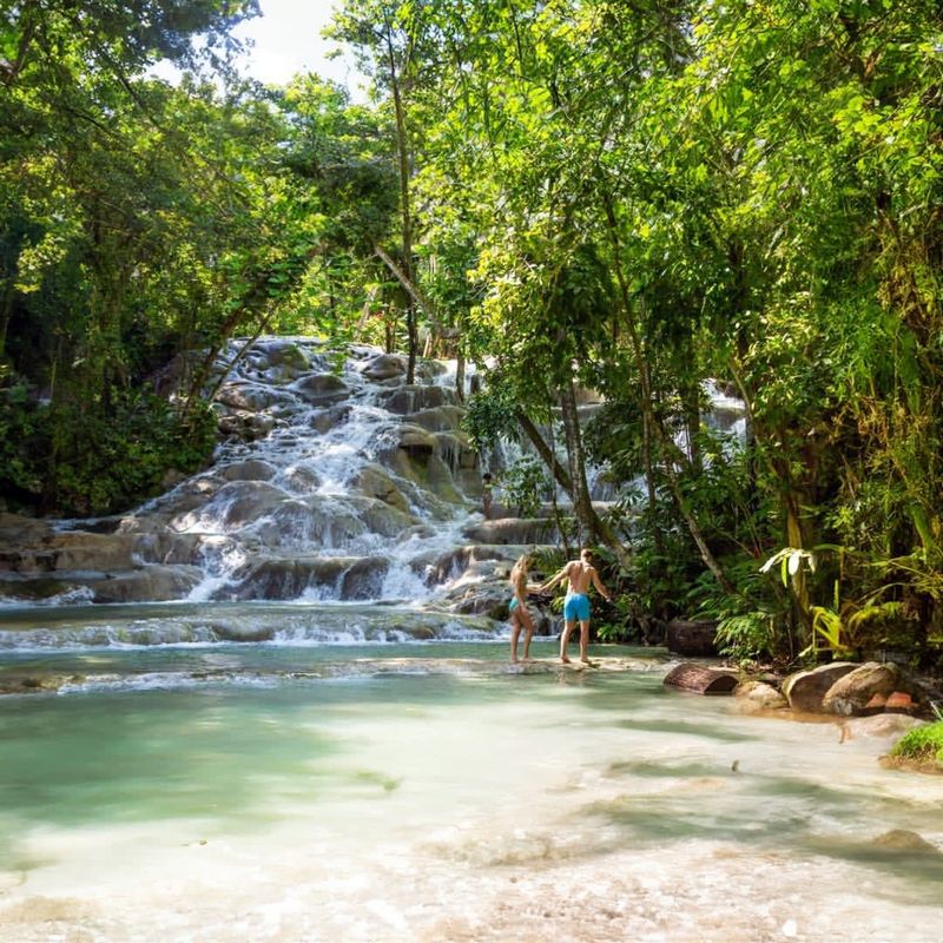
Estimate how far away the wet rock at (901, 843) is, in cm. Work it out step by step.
Endpoints: (871, 843), (938, 848)
Real size ≈ 29.8 cm
Apparent size = √((938 − 871)² + (848 − 843)²) = 67 px
Focal length ≈ 1050 px
Depth = focal length × real size / apparent size = 1050 × 29.8 / 67 = 467.0 cm
